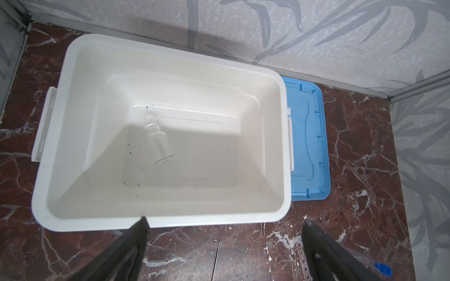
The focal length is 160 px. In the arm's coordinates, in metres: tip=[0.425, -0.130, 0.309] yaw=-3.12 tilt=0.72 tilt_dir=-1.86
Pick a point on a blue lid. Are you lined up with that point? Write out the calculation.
Blue lid: pixel (310, 175)
Spot straight below the gripper: (190, 191)
Gap right in the picture ~ 0.342 m
Gap up in the picture ~ 0.034 m
Picture right, in the arm's axes = (cos(yaw), sin(yaw)) = (cos(-3.12), sin(-3.12)) = (-1.000, -0.022)
Picture up, in the arm's axes = (-sin(yaw), cos(yaw)) = (0.022, -1.000)
Move = gap right * picture right + gap up * picture up = 0.342 * (-1.000, -0.022) + 0.034 * (0.022, -1.000) = (-0.341, -0.042) m
Target = tip + move = (0.425, -0.130) + (-0.341, -0.042) = (0.084, -0.172) m
Length of the move = sqrt((-0.341)**2 + (-0.042)**2) = 0.344 m
Lined up (within 0.02 m)? 0.344 >= 0.02, so no
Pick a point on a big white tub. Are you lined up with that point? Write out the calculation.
Big white tub: pixel (214, 102)
Spot straight below the gripper: (190, 191)
Gap right in the picture ~ 0.046 m
Gap up in the picture ~ 0.190 m
Picture right, in the arm's axes = (cos(yaw), sin(yaw)) = (cos(-3.12), sin(-3.12)) = (-1.000, -0.022)
Picture up, in the arm's axes = (-sin(yaw), cos(yaw)) = (0.022, -1.000)
Move = gap right * picture right + gap up * picture up = 0.046 * (-1.000, -0.022) + 0.190 * (0.022, -1.000) = (-0.042, -0.191) m
Target = tip + move = (0.425, -0.130) + (-0.042, -0.191) = (0.383, -0.321) m
Length of the move = sqrt((-0.042)**2 + (-0.191)**2) = 0.196 m
Lined up (within 0.02 m)? 0.196 >= 0.02, so no
